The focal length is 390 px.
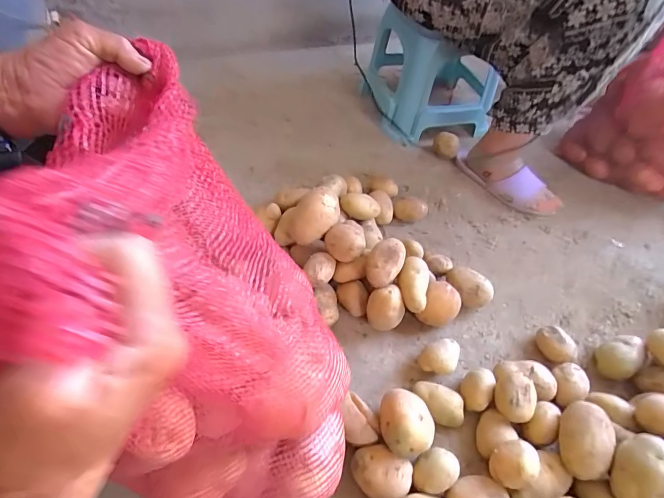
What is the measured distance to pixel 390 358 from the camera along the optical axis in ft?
2.06

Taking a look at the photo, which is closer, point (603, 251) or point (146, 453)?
point (146, 453)

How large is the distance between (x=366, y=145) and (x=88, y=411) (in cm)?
94.3

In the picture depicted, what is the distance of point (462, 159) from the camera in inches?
37.37

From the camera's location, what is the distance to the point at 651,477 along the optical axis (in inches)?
17.20

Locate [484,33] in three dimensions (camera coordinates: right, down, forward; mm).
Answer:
(287, -403, 760)

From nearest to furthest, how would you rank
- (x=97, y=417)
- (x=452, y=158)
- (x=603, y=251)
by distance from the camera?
(x=97, y=417) → (x=603, y=251) → (x=452, y=158)

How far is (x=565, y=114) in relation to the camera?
2.416ft

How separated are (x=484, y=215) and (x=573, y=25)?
1.189ft

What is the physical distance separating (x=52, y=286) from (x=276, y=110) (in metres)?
1.02

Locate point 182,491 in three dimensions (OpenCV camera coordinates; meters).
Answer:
(-0.150, 0.242, 0.378)

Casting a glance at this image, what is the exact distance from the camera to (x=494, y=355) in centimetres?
64.5

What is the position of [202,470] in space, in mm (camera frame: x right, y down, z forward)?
(-129, 221, 379)

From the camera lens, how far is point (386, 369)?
61.5 cm

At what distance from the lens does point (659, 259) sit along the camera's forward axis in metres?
0.83

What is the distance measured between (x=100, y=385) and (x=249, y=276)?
0.737 ft

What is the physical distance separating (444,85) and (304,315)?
3.573ft

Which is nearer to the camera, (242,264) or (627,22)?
(242,264)

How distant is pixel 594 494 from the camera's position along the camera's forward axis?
47.9 cm

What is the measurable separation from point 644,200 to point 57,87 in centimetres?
115.8

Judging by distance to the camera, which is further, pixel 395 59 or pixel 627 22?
pixel 395 59

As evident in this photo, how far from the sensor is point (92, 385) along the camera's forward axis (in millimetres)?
132

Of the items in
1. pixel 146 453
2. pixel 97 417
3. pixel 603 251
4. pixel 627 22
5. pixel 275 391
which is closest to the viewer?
pixel 97 417
